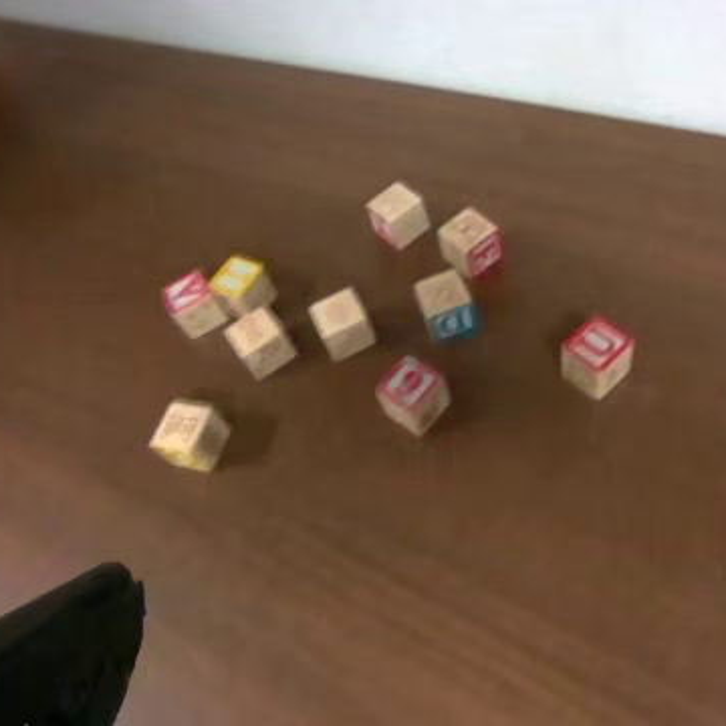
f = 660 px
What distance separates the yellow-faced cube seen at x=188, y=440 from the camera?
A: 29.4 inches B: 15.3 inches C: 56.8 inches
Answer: B
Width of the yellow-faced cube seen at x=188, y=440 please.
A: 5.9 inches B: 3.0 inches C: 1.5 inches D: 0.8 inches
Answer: C
